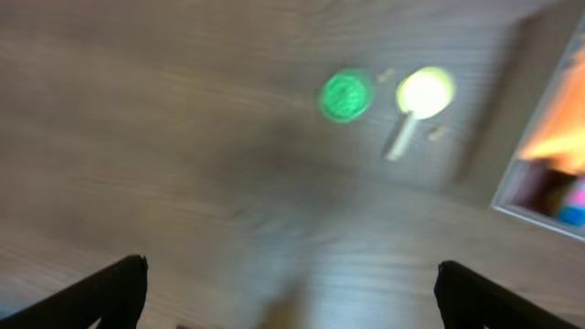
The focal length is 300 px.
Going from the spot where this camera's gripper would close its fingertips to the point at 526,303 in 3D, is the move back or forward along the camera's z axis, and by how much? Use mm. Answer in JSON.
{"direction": "back", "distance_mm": 29}

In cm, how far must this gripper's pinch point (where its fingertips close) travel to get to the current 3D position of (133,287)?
4.7

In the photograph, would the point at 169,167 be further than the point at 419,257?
Yes

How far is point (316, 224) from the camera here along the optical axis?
376 mm

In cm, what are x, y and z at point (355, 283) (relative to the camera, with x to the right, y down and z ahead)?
(7.8, 15.1, 38.0)

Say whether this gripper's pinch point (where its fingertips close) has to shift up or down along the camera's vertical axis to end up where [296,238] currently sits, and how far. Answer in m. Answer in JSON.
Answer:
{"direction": "down", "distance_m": 0.060}

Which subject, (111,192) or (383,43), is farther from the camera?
(111,192)

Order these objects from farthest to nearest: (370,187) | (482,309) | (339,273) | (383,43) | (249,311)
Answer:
1. (249,311)
2. (339,273)
3. (370,187)
4. (383,43)
5. (482,309)

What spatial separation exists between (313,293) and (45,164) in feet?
1.414

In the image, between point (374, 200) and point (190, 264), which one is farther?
point (190, 264)

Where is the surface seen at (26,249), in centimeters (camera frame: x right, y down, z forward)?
(-42.5, 13.2, 46.6)

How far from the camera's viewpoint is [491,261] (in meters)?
0.346

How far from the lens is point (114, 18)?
0.376 metres

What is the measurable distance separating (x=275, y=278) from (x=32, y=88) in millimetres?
432

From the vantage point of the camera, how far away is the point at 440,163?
33.9 cm

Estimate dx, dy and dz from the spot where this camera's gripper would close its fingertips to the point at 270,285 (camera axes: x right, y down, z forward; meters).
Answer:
(-0.032, 0.129, 0.307)

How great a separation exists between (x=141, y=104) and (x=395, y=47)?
324 mm

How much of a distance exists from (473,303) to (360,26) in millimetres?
318

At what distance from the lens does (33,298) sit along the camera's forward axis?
482 millimetres

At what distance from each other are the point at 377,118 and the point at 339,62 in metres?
0.078

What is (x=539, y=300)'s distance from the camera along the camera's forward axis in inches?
13.53

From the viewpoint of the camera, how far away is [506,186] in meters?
0.328

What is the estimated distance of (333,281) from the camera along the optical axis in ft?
1.263

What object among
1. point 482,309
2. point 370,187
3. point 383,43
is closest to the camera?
point 482,309

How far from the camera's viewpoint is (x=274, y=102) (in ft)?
1.179

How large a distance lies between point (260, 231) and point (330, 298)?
128mm

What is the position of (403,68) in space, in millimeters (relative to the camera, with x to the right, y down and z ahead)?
(121, -109, 328)
